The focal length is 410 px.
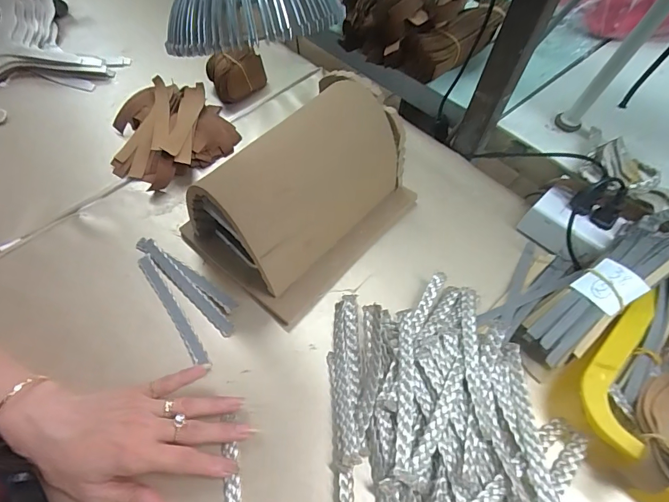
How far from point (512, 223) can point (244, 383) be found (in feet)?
1.038

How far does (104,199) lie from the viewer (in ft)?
1.443

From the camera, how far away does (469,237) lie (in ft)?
1.429

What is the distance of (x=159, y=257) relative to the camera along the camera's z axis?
1.308ft

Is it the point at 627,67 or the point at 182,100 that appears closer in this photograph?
the point at 627,67

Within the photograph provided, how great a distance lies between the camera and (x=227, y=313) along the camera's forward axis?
375 millimetres

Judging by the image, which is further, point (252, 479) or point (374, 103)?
point (374, 103)

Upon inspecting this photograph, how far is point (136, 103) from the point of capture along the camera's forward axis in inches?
19.05

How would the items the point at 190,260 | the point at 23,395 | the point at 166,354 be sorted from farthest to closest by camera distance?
1. the point at 190,260
2. the point at 166,354
3. the point at 23,395

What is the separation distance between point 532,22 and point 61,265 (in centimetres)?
49.6

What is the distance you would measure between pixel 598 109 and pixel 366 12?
271 millimetres

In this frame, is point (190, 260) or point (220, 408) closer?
point (220, 408)

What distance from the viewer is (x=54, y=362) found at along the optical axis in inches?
13.71

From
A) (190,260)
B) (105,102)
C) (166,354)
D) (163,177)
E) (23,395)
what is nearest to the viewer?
(23,395)

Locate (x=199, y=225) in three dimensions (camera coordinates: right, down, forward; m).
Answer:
(-0.136, -0.026, 0.395)

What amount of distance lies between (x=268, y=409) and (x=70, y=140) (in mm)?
429

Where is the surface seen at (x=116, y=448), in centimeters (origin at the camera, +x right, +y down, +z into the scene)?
(-15.8, 14.3, 28.0)

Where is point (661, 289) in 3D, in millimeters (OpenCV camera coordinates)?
(267, 32, 363)

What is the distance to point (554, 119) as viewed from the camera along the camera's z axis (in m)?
0.485

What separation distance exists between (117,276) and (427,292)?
30.5cm

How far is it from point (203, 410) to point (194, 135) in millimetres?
308

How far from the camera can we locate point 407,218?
0.444 m

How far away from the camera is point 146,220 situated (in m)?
0.429
